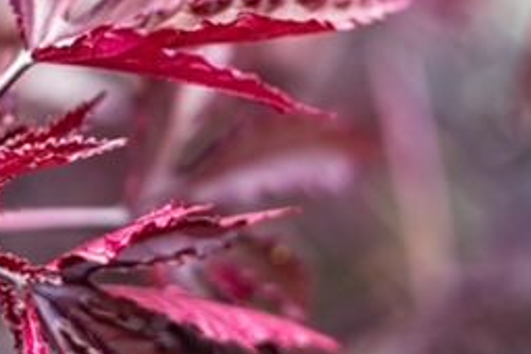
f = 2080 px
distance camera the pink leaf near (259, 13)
0.350 m or so.

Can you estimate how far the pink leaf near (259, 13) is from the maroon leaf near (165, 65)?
About 0.023 m, straight-line.

